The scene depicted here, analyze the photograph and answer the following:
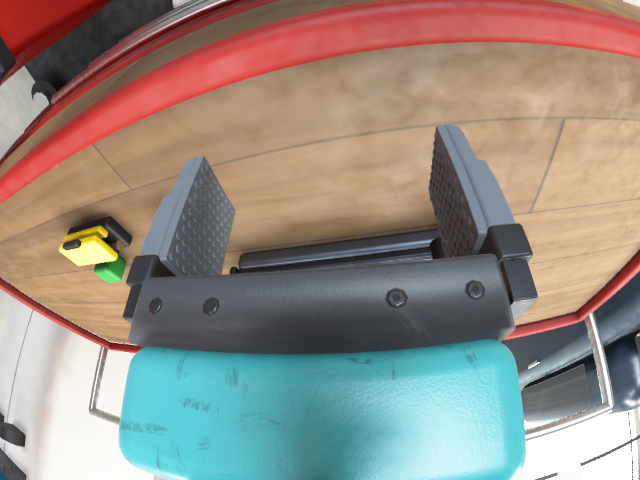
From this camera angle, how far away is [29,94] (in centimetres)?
89.9

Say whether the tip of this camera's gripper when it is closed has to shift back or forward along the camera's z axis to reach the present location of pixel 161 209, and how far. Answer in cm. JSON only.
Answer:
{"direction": "back", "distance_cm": 2.4}

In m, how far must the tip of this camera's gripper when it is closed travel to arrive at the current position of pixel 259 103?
0.124

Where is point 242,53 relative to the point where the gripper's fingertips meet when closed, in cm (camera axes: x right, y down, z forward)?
(-4.7, -8.1, 2.6)

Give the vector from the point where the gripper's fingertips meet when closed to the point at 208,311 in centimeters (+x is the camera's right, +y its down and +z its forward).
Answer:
(-2.7, 4.7, -6.0)

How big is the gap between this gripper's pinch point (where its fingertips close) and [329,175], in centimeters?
15.3

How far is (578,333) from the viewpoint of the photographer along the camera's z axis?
1563 mm

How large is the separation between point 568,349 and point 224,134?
2.658m

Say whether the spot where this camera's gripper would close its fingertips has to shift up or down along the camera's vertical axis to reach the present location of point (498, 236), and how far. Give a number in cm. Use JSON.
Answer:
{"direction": "down", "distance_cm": 2.9}

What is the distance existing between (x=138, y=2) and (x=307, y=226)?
1.013 m

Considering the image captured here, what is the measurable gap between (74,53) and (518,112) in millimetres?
1391

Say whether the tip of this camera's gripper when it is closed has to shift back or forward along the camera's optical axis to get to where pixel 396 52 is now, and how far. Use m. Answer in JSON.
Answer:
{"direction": "forward", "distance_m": 0.050}

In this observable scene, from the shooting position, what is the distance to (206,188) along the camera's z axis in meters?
0.120

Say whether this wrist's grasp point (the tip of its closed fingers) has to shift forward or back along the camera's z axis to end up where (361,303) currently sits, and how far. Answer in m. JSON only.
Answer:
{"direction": "back", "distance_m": 0.065}

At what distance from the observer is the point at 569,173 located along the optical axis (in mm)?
251

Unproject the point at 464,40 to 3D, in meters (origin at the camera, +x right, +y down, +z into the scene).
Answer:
(0.087, -0.120, 0.142)

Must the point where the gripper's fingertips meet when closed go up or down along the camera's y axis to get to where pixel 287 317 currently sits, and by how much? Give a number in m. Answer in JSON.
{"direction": "down", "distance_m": 0.046}

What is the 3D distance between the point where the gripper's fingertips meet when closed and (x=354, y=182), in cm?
16.2

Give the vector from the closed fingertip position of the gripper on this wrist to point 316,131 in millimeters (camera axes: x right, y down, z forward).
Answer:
(-4, -59, 109)

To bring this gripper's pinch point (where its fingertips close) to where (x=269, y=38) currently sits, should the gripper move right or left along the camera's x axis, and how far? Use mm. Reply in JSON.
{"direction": "left", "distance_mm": 30}
